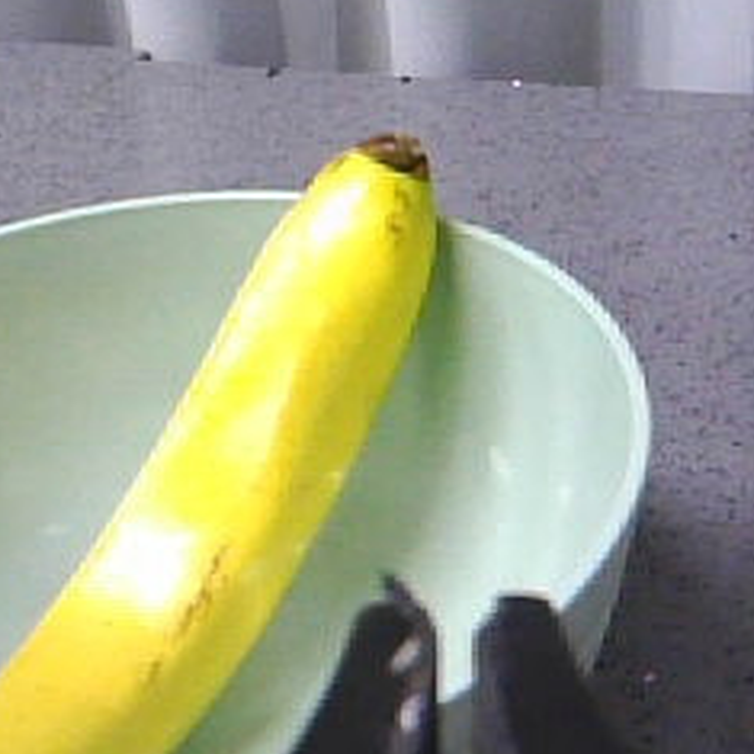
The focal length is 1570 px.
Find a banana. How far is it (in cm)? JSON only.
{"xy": [187, 572], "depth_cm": 31.6}
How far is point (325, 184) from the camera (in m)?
0.35
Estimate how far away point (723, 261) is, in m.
0.53
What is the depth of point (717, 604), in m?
0.39
